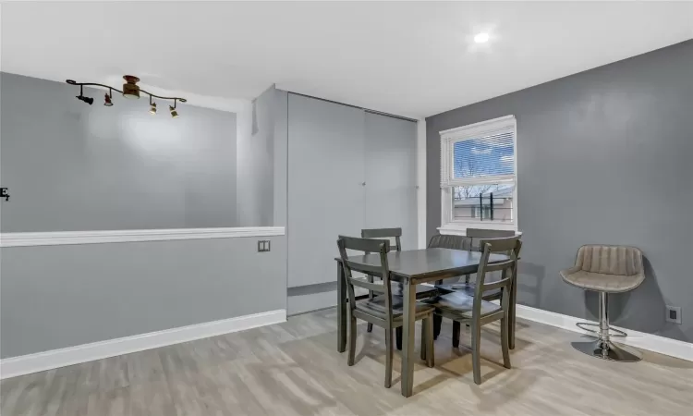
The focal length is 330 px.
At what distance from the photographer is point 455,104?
4.09 metres

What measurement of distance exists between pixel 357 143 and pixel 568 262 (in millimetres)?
2555

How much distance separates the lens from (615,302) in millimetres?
2881

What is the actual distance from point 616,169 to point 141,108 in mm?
4838

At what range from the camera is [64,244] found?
2482 mm

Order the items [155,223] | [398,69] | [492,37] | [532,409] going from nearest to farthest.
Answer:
[532,409] < [492,37] < [398,69] < [155,223]

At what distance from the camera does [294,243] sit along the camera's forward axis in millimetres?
3604

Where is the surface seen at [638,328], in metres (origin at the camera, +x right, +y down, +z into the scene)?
(2.43, 1.00, 2.75)

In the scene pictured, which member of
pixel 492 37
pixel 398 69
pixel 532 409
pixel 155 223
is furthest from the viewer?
pixel 155 223

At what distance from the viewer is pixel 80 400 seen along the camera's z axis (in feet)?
6.55

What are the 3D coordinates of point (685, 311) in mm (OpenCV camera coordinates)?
(2599, 791, 2537)

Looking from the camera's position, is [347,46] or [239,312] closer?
[347,46]

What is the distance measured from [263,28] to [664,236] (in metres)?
3.47

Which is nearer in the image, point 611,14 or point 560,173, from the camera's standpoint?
point 611,14

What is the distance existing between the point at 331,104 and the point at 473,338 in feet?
9.39

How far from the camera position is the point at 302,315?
143 inches

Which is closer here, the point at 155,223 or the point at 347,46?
the point at 347,46

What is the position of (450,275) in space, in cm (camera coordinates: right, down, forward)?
(69, 45, 219)

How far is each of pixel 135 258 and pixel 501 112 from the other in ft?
13.0

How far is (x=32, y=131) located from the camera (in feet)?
10.4

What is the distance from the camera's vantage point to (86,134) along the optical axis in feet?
11.3

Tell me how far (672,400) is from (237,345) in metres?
3.01

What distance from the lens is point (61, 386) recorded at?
2160mm
